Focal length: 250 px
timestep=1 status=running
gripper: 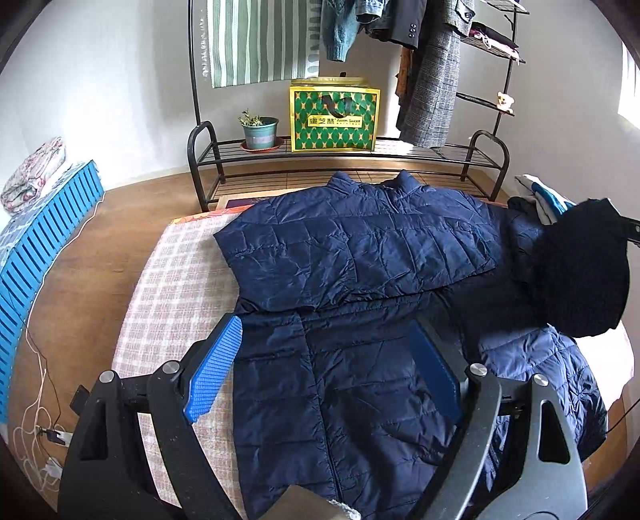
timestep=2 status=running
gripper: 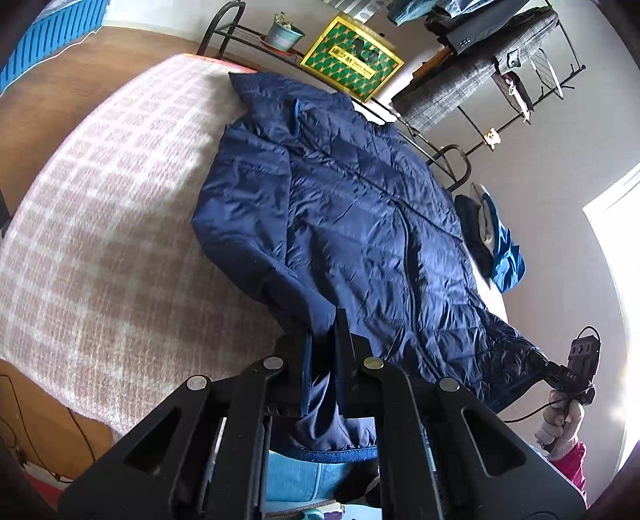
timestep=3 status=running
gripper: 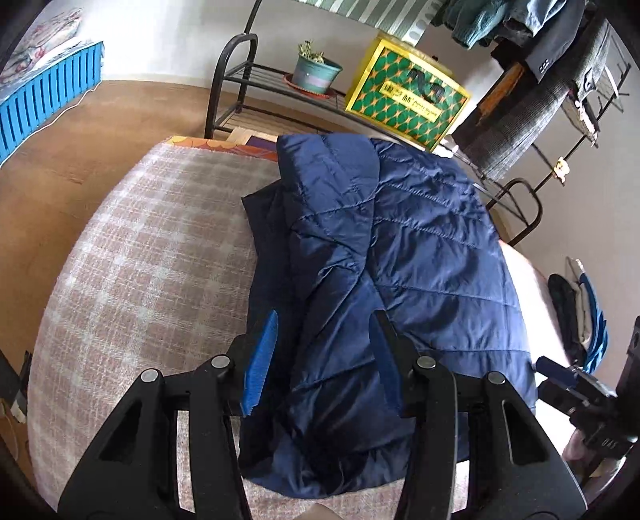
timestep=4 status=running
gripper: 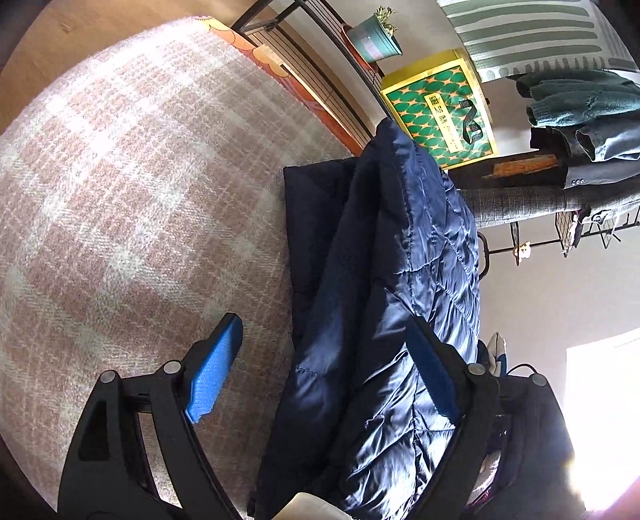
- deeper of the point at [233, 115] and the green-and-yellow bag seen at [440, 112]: The green-and-yellow bag seen at [440, 112].
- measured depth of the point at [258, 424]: 4.6 inches.
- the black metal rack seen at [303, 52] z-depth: 26.8 inches.
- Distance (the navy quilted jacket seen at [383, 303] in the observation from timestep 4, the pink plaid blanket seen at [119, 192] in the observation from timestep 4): 5.8 inches.
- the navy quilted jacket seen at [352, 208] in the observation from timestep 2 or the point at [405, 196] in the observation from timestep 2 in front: The navy quilted jacket seen at [352, 208] in the observation from timestep 2.
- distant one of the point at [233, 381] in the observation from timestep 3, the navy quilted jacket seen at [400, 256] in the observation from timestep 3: The navy quilted jacket seen at [400, 256] in the observation from timestep 3.
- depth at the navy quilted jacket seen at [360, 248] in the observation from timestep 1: 15.1 inches.
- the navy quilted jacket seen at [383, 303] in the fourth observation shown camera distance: 4.8 inches.
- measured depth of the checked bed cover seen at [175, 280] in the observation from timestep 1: 15.0 inches.
